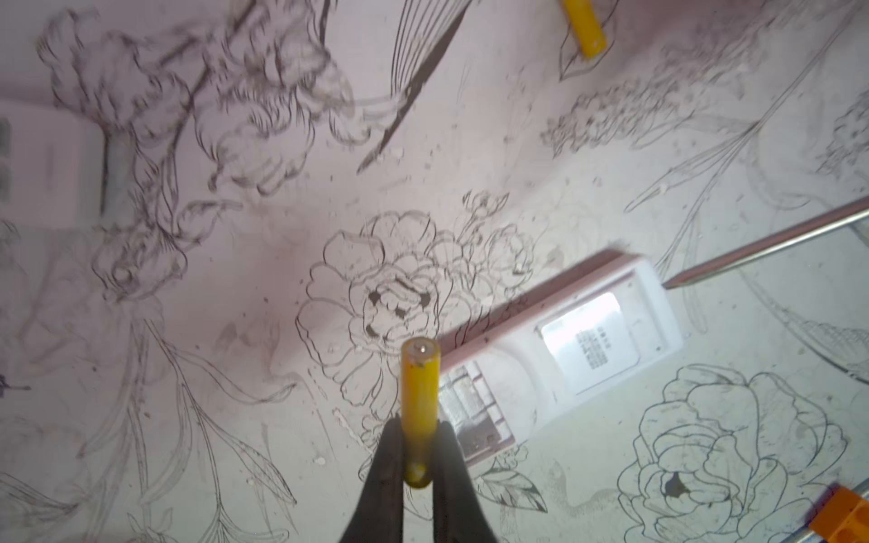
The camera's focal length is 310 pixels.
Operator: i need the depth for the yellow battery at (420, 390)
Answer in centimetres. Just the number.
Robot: 8.0
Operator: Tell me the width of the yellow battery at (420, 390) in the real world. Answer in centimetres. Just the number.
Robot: 1.0
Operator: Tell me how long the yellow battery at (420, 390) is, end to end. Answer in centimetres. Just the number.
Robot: 4.4
